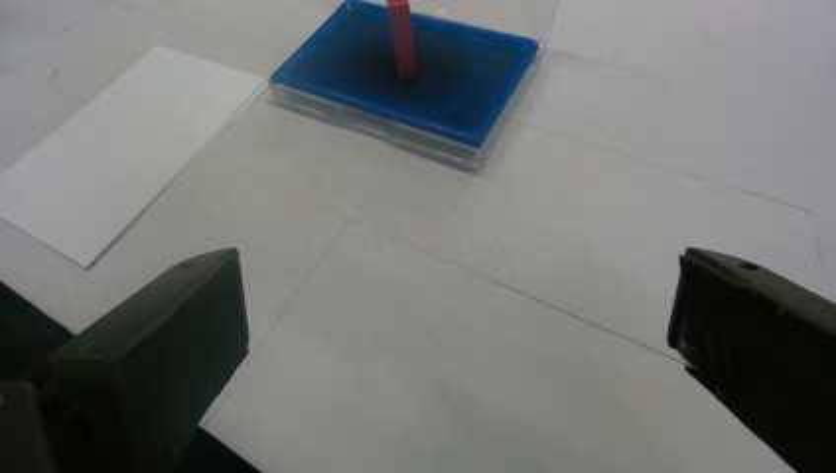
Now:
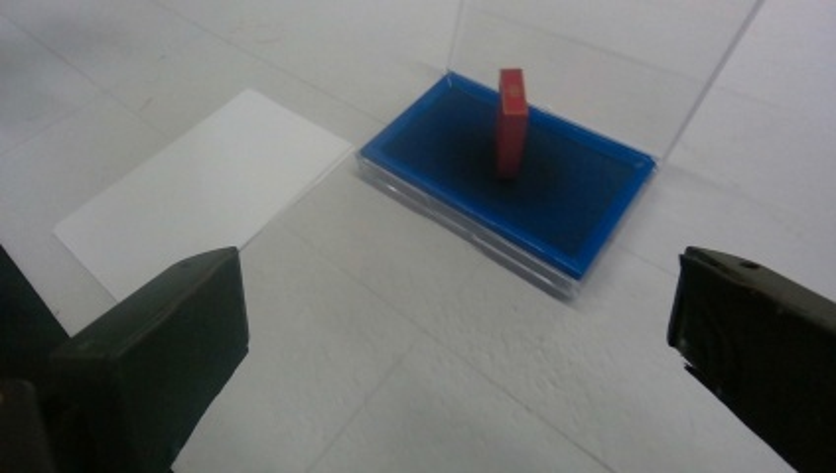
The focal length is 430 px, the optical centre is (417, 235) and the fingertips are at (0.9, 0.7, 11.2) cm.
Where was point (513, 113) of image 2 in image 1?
[399, 20]
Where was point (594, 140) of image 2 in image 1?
[483, 35]
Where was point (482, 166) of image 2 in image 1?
[384, 72]
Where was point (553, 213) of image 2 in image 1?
[451, 99]
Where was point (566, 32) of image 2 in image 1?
out of view
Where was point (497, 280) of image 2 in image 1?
[412, 167]
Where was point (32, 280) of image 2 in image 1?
out of view
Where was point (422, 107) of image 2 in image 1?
[326, 32]
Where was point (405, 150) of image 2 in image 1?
[314, 71]
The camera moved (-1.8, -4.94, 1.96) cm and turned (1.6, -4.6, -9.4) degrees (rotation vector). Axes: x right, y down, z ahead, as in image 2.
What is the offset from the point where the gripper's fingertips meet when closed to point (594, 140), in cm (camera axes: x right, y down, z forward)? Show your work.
Match in image 1: (483, 35)
Lens distortion: small
Corrected for the turn = (483, 35) rotated by (-1.6, 4.6, 9.4) degrees = (549, 62)
Disparity in y = 62 - 140 = -78 px
Pixels from centre = 62 - 235 = -173 px
Depth = (focal length * move down - pixels from centre * move ahead) / disparity = (430 * (-4.94) - (-173) * 1.96) / (-78) = (-2124.2 - (-339.08)) / (-78) = -1785.12 / (-78) = 22.9 cm
Right of the camera = (x - centre x) * depth / focal length = (594 - 417) * 22.9 / 430 = 9.4 cm
Down from the camera = (y - centre y) * depth / focal length = (140 - 235) * 22.9 / 430 = -5.1 cm
From the fingertips = (right, down, depth) - fingertips = (9.4, -5.1, 22.9) - (0.9, 0.7, 11.2) = (8.5, -5.8, 11.7) cm
Between the fingers? no
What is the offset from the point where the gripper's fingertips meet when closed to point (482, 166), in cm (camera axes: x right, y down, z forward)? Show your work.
Match in image 1: (384, 72)
Lens distortion: small
Corrected for the turn = (384, 72) rotated by (-1.6, 4.6, 9.4) degrees = (444, 85)
Disparity in y = 85 - 166 = -81 px
Pixels from centre = 85 - 235 = -150 px
Depth = (focal length * move down - pixels from centre * move ahead) / disparity = (430 * (-4.94) - (-150) * 1.96) / (-81) = (-2124.2 - (-294)) / (-81) = -1830.2 / (-81) = 22.6 cm
Right of the camera = (x - centre x) * depth / focal length = (482 - 417) * 22.6 / 430 = 3.4 cm
Down from the camera = (y - centre y) * depth / focal length = (166 - 235) * 22.6 / 430 = -3.6 cm
From the fingertips = (right, down, depth) - fingertips = (3.4, -3.6, 22.6) - (0.9, 0.7, 11.2) = (2.5, -4.3, 11.4) cm
Between the fingers? no
